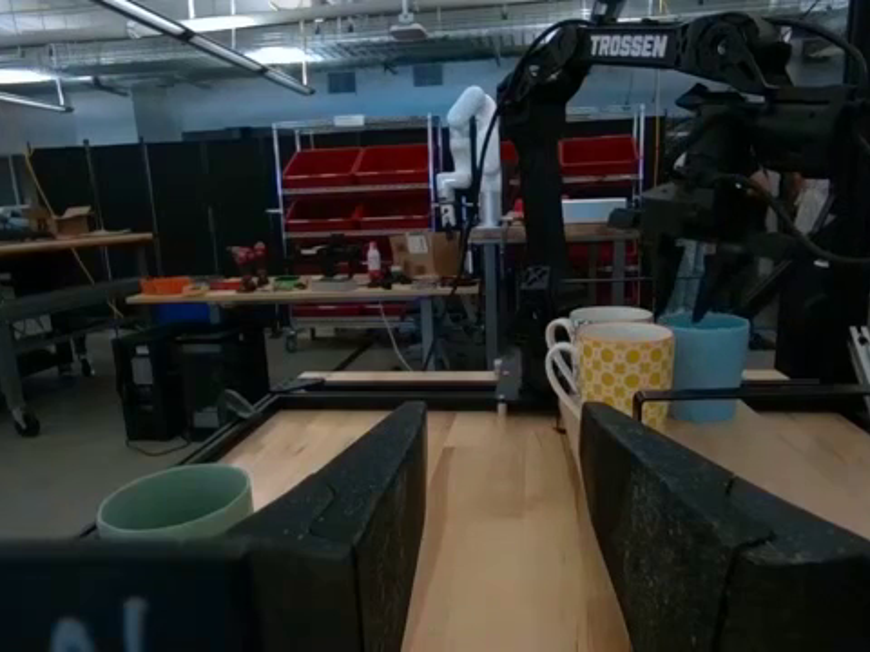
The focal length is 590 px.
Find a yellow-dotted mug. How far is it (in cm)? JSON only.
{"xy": [624, 370], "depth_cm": 51.2}
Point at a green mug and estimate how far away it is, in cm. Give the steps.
Pixel: (176, 502)
Opposite edges: (104, 501), (252, 501)
Apparent size = 252 - 104 = 148 px
Actual size ~ 9.5 cm
Distance = focal length * actual size / apparent size = 590 * 9.5 / 148 = 37.9 cm
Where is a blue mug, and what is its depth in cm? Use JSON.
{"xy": [705, 368], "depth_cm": 57.8}
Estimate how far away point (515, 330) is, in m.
0.76
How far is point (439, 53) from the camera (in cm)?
508.1
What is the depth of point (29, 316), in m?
3.04
